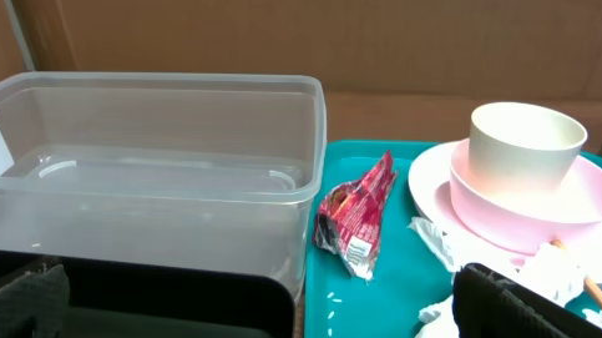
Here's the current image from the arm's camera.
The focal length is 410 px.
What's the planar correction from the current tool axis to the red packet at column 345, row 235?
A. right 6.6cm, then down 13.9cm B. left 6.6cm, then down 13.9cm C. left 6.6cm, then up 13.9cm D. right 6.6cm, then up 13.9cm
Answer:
A. right 6.6cm, then down 13.9cm
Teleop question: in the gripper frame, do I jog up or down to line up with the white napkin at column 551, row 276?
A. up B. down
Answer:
B. down
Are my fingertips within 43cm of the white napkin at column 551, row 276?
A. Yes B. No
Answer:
A. Yes
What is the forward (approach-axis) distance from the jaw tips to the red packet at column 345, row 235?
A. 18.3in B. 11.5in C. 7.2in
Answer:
C. 7.2in
